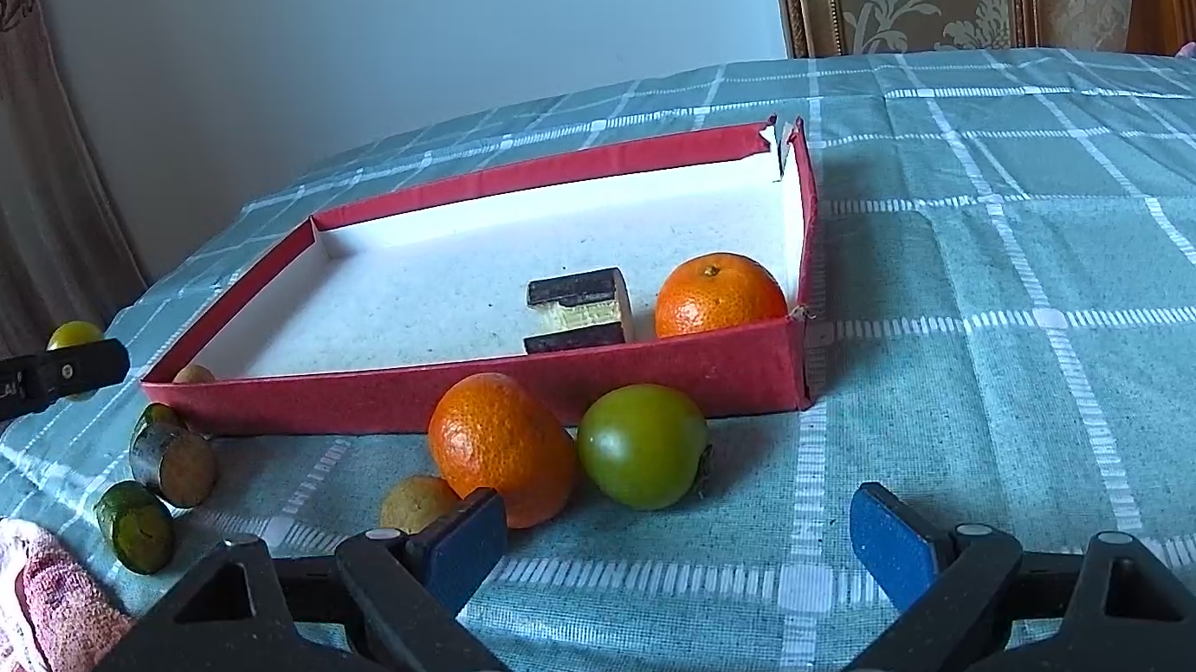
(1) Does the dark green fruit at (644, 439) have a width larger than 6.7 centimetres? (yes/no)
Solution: No
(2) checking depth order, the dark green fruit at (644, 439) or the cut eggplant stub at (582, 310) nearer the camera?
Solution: The dark green fruit is the nearer one.
